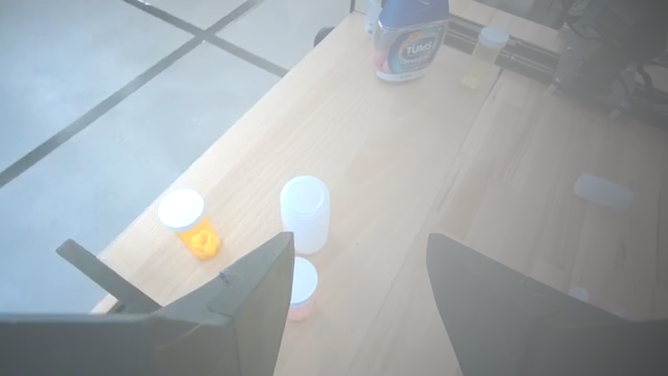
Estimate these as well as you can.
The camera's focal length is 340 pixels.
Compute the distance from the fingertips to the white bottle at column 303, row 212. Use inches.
Roughly 4.1 in.

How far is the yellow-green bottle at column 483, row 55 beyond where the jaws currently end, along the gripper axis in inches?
Roughly 10.5 in.

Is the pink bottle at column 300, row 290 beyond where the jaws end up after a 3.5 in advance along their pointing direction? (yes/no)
No.

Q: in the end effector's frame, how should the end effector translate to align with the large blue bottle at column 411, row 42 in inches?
Right: 2.4 in and up: 3.1 in.

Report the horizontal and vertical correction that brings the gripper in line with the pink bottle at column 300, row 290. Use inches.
Left: 1.1 in and down: 2.2 in.

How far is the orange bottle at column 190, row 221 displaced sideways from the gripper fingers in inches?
Left: 3.8 in.

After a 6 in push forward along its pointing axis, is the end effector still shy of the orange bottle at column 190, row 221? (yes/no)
No.

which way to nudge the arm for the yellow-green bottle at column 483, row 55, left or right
Right.

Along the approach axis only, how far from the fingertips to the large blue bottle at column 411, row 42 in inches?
Roughly 9.9 in.

